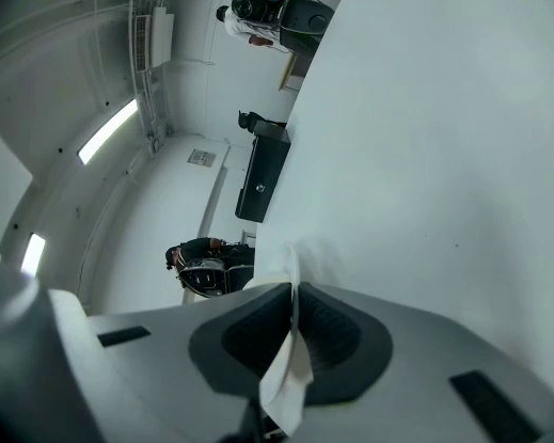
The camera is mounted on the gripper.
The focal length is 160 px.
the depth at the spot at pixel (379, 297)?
About 7.0 cm.
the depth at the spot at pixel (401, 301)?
About 5.7 cm.
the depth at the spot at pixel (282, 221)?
About 26.8 cm.
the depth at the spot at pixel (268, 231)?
About 36.2 cm.
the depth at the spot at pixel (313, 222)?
About 15.8 cm.
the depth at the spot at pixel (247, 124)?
About 199.8 cm.
